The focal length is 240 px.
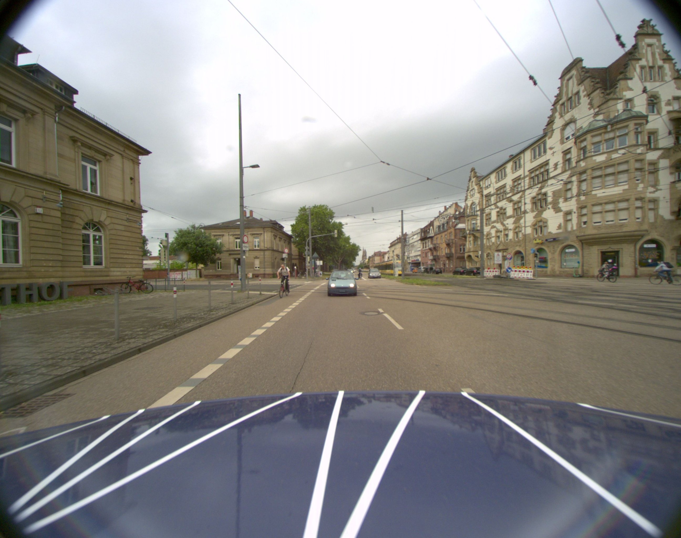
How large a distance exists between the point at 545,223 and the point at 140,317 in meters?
42.1

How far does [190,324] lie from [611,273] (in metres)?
30.9

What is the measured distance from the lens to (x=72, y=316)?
8.43m

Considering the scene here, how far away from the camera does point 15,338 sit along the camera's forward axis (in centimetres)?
580

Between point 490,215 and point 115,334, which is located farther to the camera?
point 490,215

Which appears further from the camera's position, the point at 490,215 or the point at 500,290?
the point at 490,215

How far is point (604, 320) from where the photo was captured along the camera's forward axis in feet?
22.9

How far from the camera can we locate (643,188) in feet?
73.7

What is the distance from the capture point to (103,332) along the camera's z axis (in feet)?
21.0

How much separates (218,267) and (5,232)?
35.5 metres

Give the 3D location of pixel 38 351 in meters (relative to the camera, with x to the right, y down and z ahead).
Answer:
(-6.30, 1.65, 4.97)

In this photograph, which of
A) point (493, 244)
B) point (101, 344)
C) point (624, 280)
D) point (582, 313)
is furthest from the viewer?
point (493, 244)

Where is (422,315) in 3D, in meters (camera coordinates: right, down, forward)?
(2.70, 1.48, 8.00)

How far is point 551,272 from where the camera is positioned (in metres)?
30.7

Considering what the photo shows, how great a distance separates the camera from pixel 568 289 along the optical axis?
15.4 m

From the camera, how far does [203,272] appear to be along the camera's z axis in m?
45.3

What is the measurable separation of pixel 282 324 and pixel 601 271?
28.8 m

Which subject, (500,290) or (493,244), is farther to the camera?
(493,244)

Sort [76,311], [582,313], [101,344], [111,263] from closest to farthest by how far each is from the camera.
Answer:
[101,344] → [582,313] → [76,311] → [111,263]

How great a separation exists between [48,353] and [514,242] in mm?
46923

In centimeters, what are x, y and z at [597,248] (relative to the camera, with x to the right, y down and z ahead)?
(2674, -244, 2503)

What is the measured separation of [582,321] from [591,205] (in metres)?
27.2

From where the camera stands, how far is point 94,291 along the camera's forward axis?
46.1 ft
